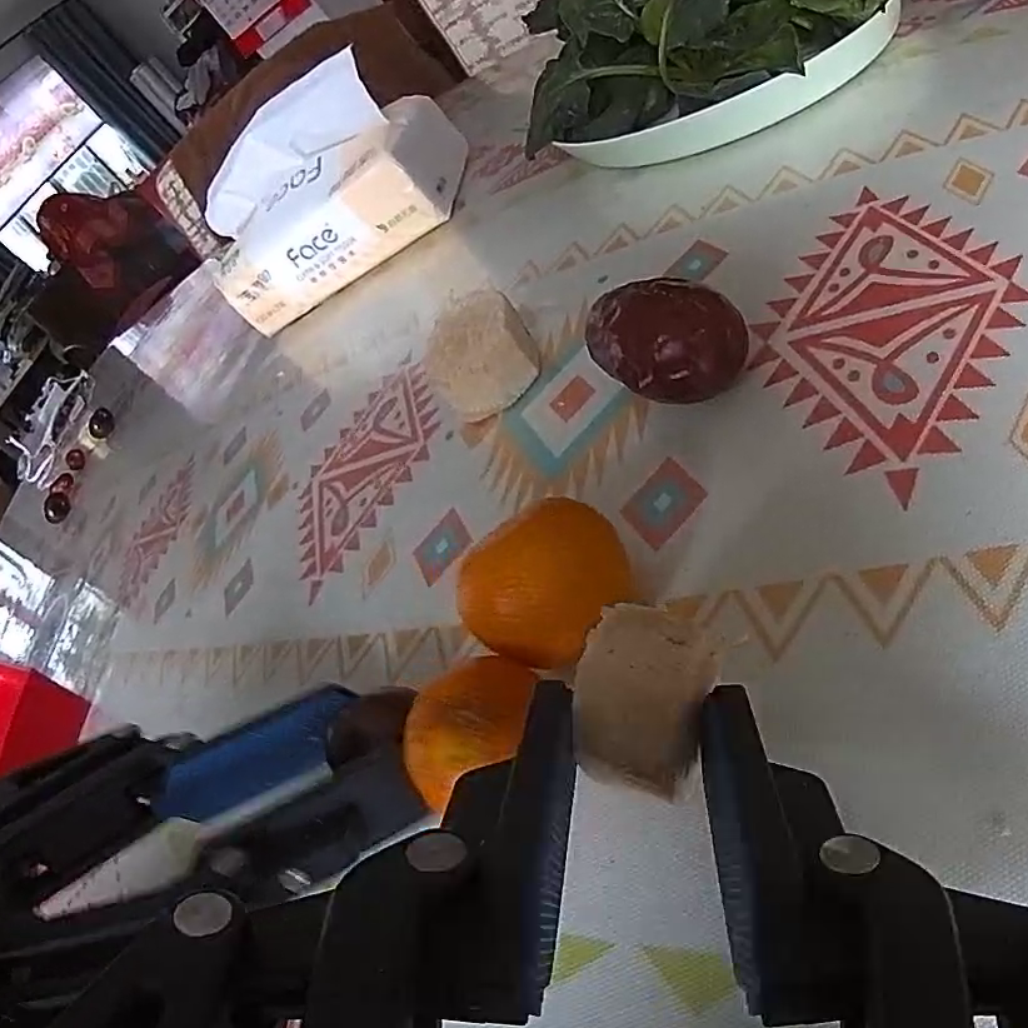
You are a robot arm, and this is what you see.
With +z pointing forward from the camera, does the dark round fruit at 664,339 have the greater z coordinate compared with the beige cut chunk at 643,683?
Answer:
Yes
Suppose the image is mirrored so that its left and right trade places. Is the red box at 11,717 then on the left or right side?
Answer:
Right
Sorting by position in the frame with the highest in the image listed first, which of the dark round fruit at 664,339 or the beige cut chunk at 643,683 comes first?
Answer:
The dark round fruit
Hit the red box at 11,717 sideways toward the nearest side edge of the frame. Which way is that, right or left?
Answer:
Left
